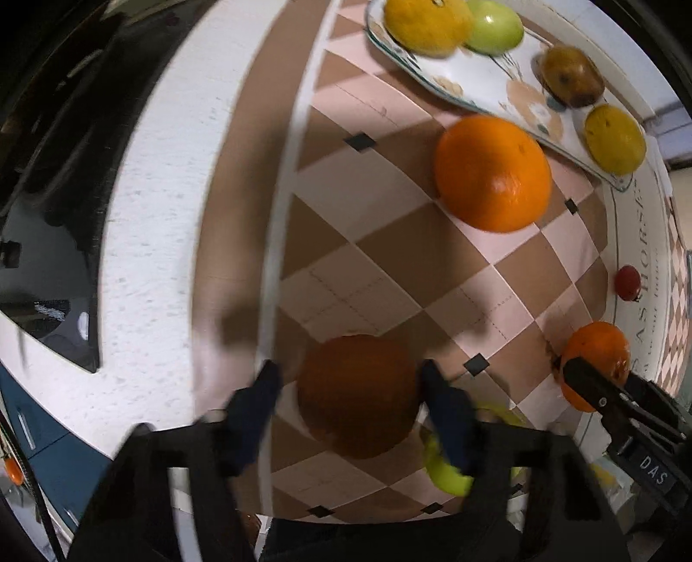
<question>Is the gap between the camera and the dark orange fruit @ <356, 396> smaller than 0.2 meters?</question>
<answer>Yes.</answer>
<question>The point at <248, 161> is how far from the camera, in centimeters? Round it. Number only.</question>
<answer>13</answer>
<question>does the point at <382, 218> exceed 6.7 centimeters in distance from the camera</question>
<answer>Yes.</answer>
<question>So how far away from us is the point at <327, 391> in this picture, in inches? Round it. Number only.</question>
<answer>4</answer>
